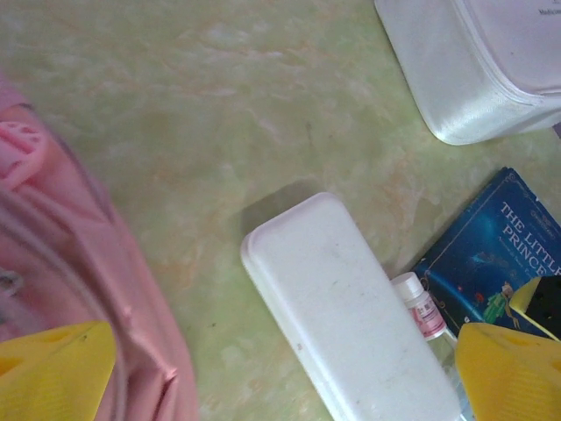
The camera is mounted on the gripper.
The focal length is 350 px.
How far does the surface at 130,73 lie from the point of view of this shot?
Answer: Approx. 269 mm
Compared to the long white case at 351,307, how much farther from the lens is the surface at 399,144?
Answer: Approx. 106 mm
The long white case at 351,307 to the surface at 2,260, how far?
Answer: Approx. 204 mm
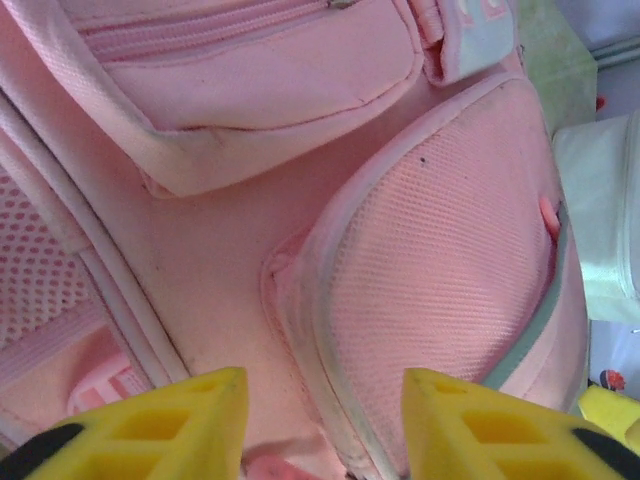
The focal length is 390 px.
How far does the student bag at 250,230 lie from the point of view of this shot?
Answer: Approx. 118 mm
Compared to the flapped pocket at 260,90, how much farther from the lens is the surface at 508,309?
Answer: Approx. 57 mm
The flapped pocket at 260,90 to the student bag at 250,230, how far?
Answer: Approx. 40 mm
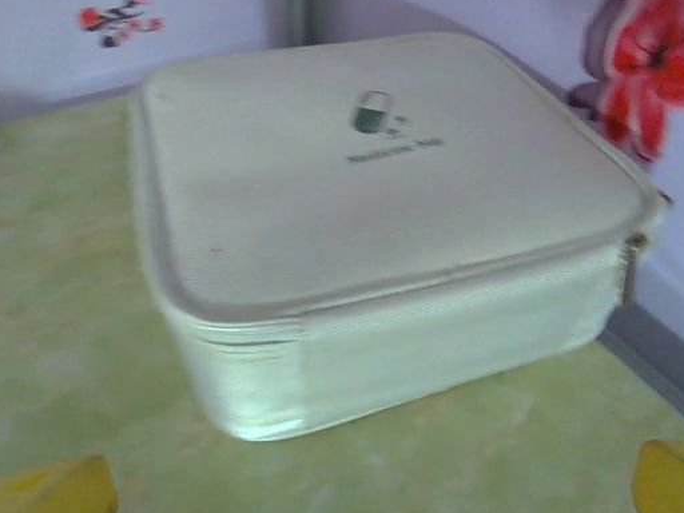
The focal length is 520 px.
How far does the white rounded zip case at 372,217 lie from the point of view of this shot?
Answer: Approx. 239 mm
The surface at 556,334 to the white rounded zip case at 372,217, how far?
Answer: Approx. 126 mm
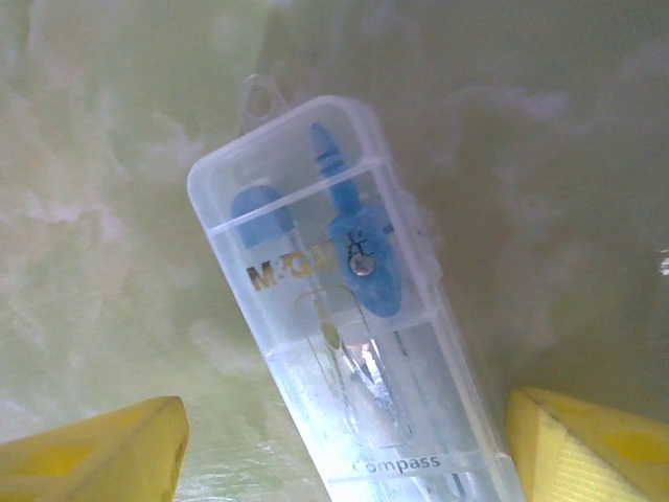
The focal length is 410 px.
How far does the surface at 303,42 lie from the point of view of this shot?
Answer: Approx. 85 mm
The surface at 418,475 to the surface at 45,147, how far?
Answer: Approx. 134 mm
